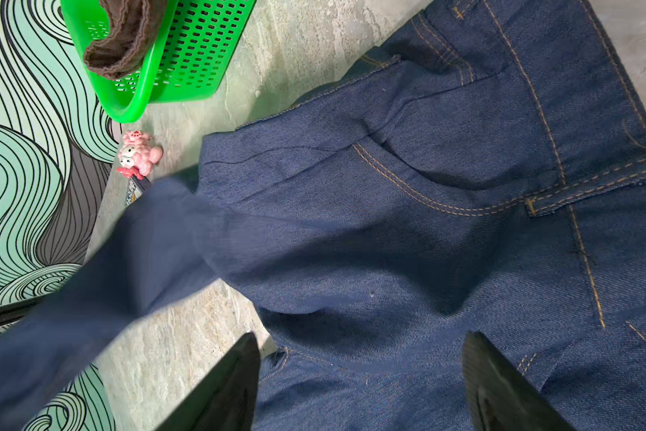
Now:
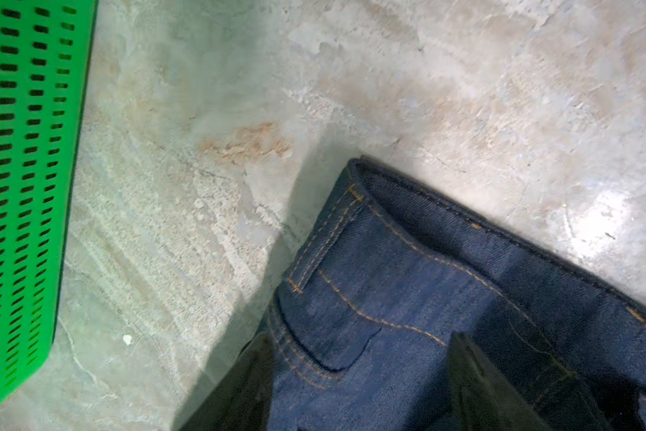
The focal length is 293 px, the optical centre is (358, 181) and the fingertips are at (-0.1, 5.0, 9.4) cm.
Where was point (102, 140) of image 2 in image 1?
out of view
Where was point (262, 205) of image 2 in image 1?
[368, 9]
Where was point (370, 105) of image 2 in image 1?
out of view
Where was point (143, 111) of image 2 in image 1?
out of view
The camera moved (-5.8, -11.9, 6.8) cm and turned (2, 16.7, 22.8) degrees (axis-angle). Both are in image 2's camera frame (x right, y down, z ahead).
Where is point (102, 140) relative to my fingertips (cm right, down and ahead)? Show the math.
In image 1: out of view, so can't triangulate
Depth ≈ 18.2 cm
Right of the camera ≈ -16.1 cm
Down from the camera ≈ -2.5 cm
Offset = (right, down, depth) − fingertips = (-16.1, -2.5, 18.2) − (-0.1, 5.0, 9.4) = (-16.0, -7.5, 8.8) cm
Between the fingers? no
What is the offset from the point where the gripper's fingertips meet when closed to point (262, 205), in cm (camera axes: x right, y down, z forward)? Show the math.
In image 1: (368, 9)
Lens distortion: small, but non-square pixels can throw off triangulation
Depth ≈ 16.6 cm
Right of the camera = (x − centre x) × depth / focal length = (262 − 358) × 16.6 / 293 = -5.4 cm
Down from the camera = (y − centre y) × depth / focal length = (205 − 181) × 16.6 / 293 = 1.4 cm
Offset = (right, down, depth) − fingertips = (-5.4, 1.4, 16.6) − (-0.1, 5.0, 9.4) = (-5.3, -3.6, 7.2) cm
Between the fingers? no
